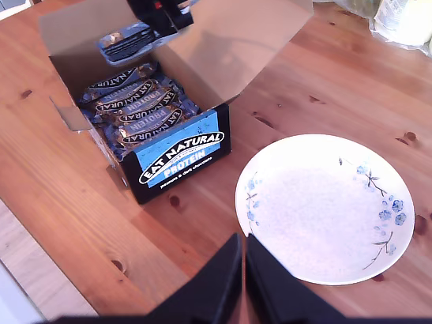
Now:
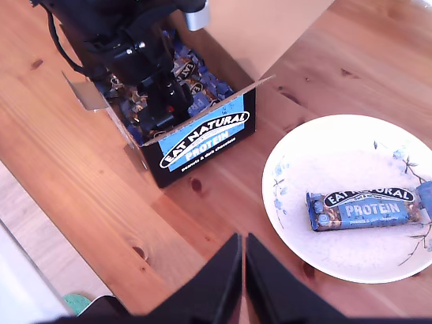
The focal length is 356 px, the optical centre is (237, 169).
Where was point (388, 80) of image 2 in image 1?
[352, 105]
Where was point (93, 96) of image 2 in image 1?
[78, 119]
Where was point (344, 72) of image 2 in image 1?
[312, 98]
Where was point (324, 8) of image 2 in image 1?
[287, 39]
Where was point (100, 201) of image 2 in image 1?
[81, 217]
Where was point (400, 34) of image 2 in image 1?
[362, 65]
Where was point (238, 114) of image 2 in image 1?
[214, 134]
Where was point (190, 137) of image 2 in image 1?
[168, 155]
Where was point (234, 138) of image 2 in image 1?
[210, 157]
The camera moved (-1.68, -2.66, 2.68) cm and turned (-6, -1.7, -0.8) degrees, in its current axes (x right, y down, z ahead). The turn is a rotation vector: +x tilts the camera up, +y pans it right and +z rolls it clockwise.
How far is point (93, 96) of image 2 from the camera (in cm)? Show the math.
Same point in image 1: (78, 119)
Lens distortion: small
With the camera's turn undone = (78, 119) rotated by (6, 1.7, 0.8) degrees = (88, 79)
Disparity in y = 79 - 96 = -17 px
Pixels from centre = 79 - 169 = -90 px
Depth = (focal length × move down - pixels from centre × move ahead) / disparity = (356 × (-2.66) - (-90) × 2.68) / (-17) = (-946.96 - (-241.2)) / (-17) = -705.76 / (-17) = 41.5 cm
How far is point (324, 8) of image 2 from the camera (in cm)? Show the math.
Same point in image 1: (287, 39)
Lens distortion: small
With the camera's turn undone = (287, 39) rotated by (6, 1.7, 0.8) degrees = (303, -5)
Disparity in x = 303 - 324 = -21 px
Pixels from centre = 303 - 237 = 66 px
Depth = (focal length × move right - pixels from centre × move ahead) / disparity = (356 × (-1.68) - 66 × 2.68) / (-21) = (-598.08 - 176.88) / (-21) = -774.96 / (-21) = 36.9 cm
